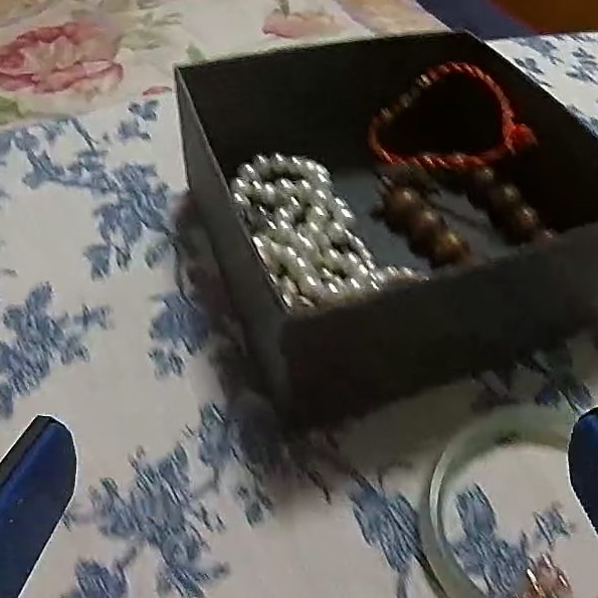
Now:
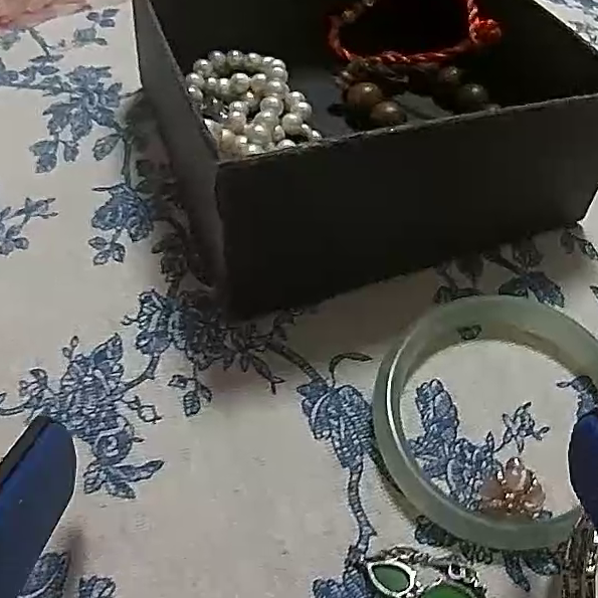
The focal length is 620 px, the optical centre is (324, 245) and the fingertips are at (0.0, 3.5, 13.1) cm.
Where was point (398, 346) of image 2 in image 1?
[441, 455]
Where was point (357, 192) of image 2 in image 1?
[404, 319]
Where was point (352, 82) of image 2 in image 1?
[392, 188]
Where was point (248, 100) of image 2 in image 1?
[293, 207]
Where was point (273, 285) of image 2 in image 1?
[326, 401]
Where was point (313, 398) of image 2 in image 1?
[364, 506]
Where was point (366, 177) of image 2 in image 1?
[415, 313]
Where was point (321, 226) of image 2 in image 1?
[373, 356]
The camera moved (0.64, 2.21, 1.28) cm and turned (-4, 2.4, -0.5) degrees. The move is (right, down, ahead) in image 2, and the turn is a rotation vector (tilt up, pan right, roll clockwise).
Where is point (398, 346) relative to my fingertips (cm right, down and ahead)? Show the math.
Match in image 1: (441, 455)
Lens distortion: too large to triangulate
Depth ~ 15.6 cm
Right of the camera = (x - centre x) * depth / focal length = (398 - 324) * 15.6 / 620 = 1.9 cm
Down from the camera = (y - centre y) * depth / focal length = (346 - 245) * 15.6 / 620 = 2.5 cm
From the fingertips = (right, down, depth) - fingertips = (1.9, 2.5, 15.6) - (0.0, 3.5, 13.1) = (1.9, -1.0, 2.5) cm
Between the fingers? no
